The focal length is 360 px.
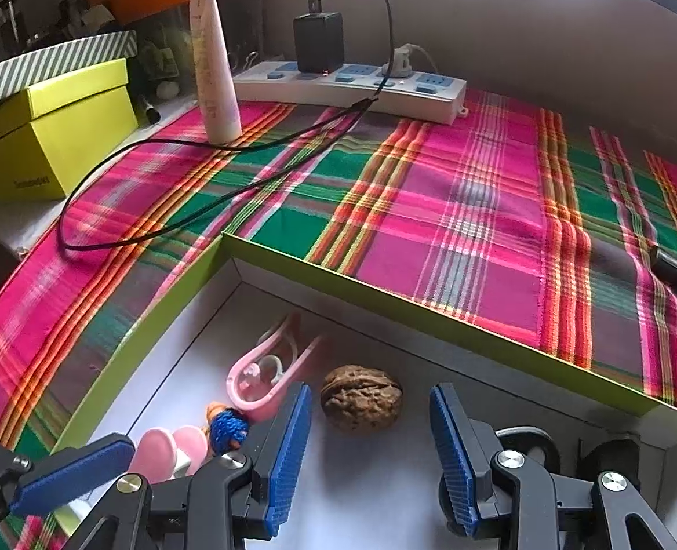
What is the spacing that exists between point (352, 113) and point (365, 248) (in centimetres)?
17.8

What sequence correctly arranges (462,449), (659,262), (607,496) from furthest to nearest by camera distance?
(659,262)
(462,449)
(607,496)

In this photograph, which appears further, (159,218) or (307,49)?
(307,49)

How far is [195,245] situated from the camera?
20.9 cm

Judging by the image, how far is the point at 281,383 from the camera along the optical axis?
12.8 cm

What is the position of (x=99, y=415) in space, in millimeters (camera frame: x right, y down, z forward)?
(-100, 55, 115)

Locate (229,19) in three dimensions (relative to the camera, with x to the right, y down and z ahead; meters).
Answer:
(-0.164, -0.371, 0.403)

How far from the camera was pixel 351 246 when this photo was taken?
19.5 centimetres

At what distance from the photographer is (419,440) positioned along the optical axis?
0.409 ft

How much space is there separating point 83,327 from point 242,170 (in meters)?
0.160

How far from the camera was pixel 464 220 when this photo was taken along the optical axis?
0.205 m

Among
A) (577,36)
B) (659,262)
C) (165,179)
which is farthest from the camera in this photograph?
(577,36)

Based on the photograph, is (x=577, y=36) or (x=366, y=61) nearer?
(x=577, y=36)

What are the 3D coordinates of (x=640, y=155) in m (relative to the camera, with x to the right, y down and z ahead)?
(0.334, -0.146, 0.278)

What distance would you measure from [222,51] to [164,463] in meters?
0.280

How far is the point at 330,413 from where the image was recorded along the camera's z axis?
0.390 ft

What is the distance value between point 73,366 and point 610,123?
0.578 metres

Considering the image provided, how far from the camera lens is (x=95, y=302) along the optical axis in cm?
18.8

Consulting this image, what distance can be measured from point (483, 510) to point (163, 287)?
190 mm

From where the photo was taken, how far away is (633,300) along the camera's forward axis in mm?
158

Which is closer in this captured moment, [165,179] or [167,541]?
[167,541]

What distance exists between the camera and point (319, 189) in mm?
231

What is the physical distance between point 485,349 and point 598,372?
7.4 centimetres
